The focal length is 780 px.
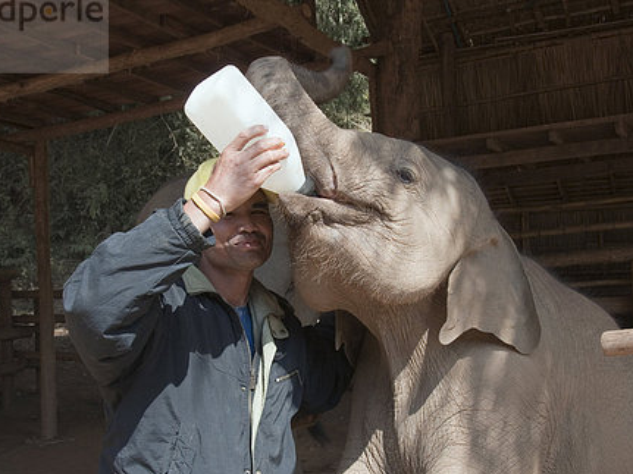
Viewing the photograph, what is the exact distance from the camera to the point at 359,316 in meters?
2.38

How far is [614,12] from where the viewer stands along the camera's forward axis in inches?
279

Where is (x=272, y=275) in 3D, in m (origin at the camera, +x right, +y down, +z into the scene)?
(-0.15, 0.13, 2.69)

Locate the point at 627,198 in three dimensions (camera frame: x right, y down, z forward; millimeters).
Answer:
(3189, -391, 8007)

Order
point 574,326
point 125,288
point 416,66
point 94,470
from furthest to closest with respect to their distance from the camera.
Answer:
point 94,470 → point 416,66 → point 574,326 → point 125,288

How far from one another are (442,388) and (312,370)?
0.40 meters

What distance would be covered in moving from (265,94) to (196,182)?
0.37 metres

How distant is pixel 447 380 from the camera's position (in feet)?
7.66

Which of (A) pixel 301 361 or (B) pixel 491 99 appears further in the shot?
(B) pixel 491 99

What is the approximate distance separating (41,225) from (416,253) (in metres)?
6.71

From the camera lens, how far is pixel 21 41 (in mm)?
5230

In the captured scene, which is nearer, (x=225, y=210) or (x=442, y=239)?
(x=225, y=210)

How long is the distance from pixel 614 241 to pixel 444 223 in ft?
23.3

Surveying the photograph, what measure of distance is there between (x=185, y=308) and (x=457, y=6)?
19.8 ft

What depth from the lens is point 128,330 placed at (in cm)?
171

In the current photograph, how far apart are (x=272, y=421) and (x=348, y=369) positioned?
609 millimetres

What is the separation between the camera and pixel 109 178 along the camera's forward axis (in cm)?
1619

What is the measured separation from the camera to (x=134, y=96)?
270 inches

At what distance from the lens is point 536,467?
2.34 meters

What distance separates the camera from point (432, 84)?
7.71 meters

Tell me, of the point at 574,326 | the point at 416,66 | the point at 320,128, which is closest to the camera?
the point at 320,128

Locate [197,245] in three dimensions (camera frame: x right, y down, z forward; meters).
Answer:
(-0.25, 0.02, 1.68)

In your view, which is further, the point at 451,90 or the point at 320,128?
the point at 451,90
